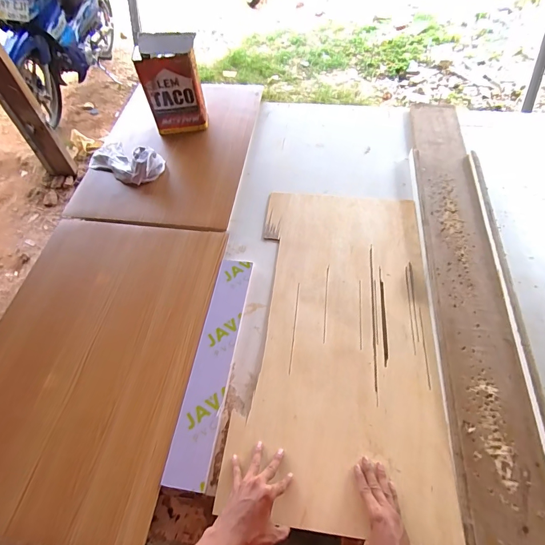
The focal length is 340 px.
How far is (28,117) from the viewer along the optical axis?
215.8 cm

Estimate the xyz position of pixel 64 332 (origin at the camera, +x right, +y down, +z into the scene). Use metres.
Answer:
(-0.480, 0.139, 0.797)

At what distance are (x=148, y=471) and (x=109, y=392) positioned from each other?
179mm

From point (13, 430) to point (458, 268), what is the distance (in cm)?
104.3

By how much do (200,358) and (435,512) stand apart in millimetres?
504

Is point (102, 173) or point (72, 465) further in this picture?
point (102, 173)

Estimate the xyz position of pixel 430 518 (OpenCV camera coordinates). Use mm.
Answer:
(257, 401, 562)

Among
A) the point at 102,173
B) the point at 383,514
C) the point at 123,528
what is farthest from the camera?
the point at 102,173

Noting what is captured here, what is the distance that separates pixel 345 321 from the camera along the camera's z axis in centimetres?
78.9

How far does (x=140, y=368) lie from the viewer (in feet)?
2.42

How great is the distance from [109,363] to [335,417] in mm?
488

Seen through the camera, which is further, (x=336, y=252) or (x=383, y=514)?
(x=336, y=252)

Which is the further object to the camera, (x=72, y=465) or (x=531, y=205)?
(x=531, y=205)

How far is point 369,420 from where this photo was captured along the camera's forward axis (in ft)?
2.16

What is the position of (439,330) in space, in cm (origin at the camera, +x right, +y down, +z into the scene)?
(35.9, 12.5, 74.4)

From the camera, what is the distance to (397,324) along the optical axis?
0.78 m

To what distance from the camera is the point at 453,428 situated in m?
0.64

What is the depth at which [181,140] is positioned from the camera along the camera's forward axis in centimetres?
121.2

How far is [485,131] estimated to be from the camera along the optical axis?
1217 millimetres

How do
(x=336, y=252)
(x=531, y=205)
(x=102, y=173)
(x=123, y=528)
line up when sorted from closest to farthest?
1. (x=123, y=528)
2. (x=336, y=252)
3. (x=531, y=205)
4. (x=102, y=173)

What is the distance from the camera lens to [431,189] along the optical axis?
101.2cm

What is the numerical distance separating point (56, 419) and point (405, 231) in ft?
3.05

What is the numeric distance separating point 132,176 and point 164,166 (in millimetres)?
104
